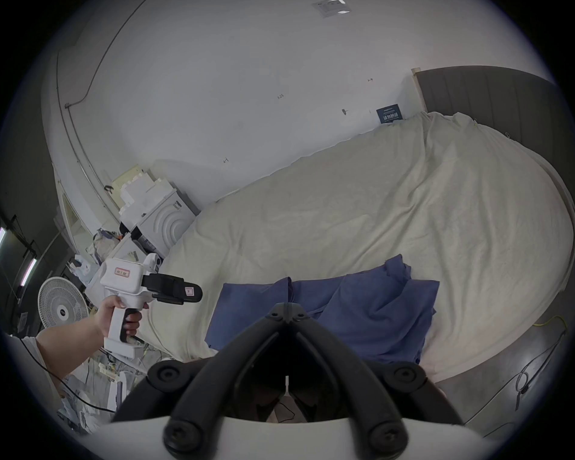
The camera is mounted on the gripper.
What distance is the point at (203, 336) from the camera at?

35.8 centimetres

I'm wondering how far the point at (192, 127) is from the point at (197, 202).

75.4 centimetres

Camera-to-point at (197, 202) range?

160.4 centimetres

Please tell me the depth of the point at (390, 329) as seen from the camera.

16.6 centimetres

